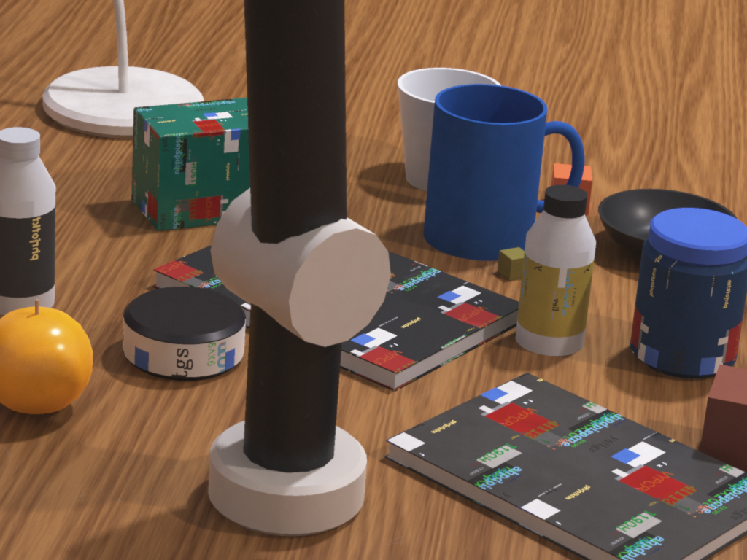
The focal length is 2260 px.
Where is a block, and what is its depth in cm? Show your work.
Pixel: (511, 263)
Edge pixels: (508, 279), (512, 249)
Apparent size = √((512 - 508)² + (279 - 249)²) = 30 px
Actual size ≈ 2.4 cm
Distance = focal length · actual size / apparent size = 2260 · 2.4 / 30 = 180.8 cm
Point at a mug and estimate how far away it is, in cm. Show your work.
Pixel: (488, 168)
Edge pixels: (498, 257), (513, 88)
Apparent size = √((513 - 498)² + (257 - 88)²) = 170 px
Actual size ≈ 13.8 cm
Distance = focal length · actual size / apparent size = 2260 · 13.8 / 170 = 183.5 cm
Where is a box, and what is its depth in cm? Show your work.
Pixel: (190, 161)
Edge pixels: (187, 103), (192, 227)
Apparent size = √((192 - 187)² + (227 - 103)²) = 124 px
Actual size ≈ 10.0 cm
Distance = focal length · actual size / apparent size = 2260 · 10.0 / 124 = 182.3 cm
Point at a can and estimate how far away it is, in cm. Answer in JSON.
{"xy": [184, 333], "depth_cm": 154.0}
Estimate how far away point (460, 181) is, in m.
1.745
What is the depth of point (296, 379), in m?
1.353
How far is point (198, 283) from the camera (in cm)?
166.1
